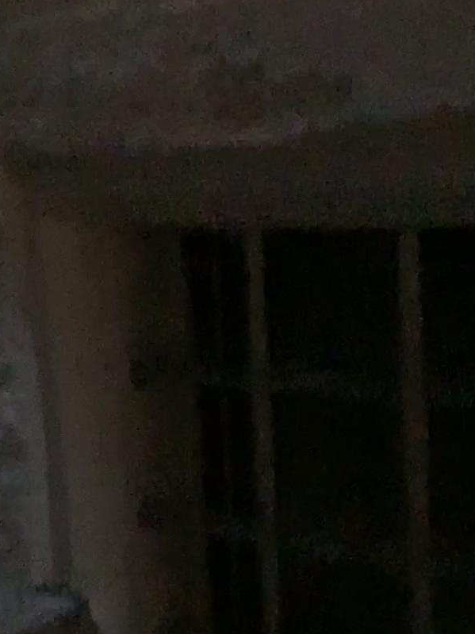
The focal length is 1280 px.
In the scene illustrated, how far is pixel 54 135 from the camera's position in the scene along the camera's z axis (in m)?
1.25

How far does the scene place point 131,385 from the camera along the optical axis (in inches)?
54.7

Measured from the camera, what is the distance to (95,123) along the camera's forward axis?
1.22m

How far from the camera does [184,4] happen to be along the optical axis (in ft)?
3.67

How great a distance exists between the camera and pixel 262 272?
1.27 m

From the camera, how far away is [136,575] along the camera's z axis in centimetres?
141

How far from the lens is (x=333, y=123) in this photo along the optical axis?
1061 millimetres

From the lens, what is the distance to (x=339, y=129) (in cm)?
106

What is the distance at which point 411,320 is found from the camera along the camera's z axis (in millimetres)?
1149
